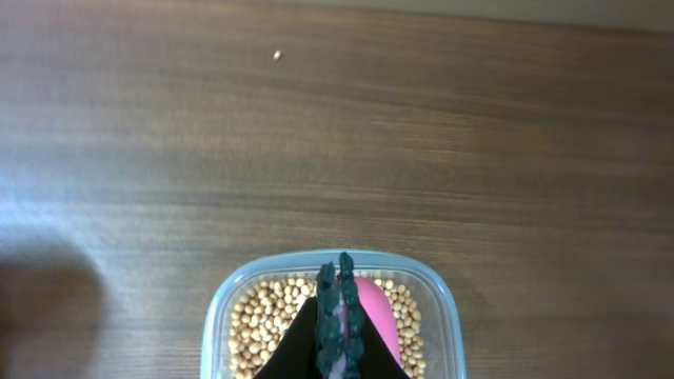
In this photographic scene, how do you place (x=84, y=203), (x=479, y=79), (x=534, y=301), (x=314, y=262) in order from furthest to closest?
(x=479, y=79) → (x=534, y=301) → (x=84, y=203) → (x=314, y=262)

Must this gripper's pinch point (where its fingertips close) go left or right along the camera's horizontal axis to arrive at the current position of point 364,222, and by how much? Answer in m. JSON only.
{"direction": "right", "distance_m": 0.029}

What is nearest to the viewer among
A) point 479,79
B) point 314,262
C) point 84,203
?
point 314,262

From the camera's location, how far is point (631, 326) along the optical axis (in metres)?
0.311

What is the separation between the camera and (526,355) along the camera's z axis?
0.955 feet

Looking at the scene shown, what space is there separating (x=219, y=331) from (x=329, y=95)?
0.794 ft

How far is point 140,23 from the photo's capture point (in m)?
0.351

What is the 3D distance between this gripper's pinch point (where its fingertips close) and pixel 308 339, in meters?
0.028

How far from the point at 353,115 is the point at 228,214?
15.6 cm

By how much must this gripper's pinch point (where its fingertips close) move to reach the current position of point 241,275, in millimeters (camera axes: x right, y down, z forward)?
(-58, 20, 120)

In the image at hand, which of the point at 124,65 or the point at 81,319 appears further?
the point at 124,65

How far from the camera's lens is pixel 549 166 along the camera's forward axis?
356 mm

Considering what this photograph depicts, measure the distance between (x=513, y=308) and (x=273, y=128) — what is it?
0.276m

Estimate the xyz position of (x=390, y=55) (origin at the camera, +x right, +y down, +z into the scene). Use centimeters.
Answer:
(6.3, -14.8, 37.8)

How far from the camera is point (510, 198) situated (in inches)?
13.33

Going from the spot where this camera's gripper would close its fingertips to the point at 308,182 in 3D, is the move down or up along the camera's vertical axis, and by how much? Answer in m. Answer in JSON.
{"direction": "up", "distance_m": 0.040}

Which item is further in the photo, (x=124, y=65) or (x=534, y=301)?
(x=124, y=65)

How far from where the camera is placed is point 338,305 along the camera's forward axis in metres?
0.083

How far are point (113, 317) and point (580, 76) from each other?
1.771ft

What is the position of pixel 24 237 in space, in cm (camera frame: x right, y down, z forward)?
(-24.9, 3.9, 27.2)

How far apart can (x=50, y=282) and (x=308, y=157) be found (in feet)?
0.758

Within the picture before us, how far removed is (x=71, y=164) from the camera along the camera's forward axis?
0.969 feet

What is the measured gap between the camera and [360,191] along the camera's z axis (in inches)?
12.65

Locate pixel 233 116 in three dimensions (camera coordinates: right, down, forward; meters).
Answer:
(-0.097, -0.070, 0.330)

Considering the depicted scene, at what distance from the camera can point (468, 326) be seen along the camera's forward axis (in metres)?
0.293

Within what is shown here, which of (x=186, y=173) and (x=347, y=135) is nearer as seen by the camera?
(x=186, y=173)

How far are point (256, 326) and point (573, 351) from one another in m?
0.278
